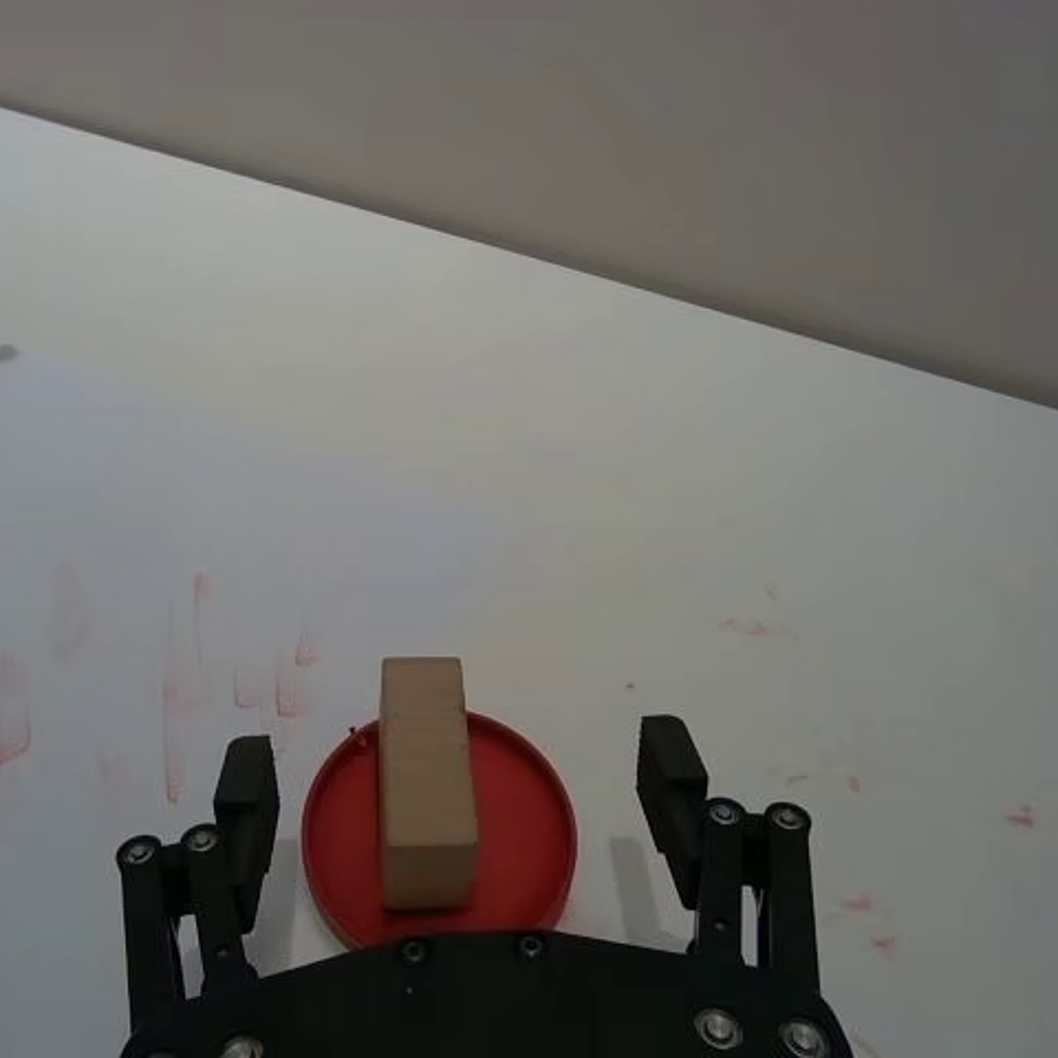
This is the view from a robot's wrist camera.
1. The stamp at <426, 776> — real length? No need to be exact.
Best guess, 5 cm.
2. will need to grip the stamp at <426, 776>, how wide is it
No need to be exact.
I'd estimate 2 cm.
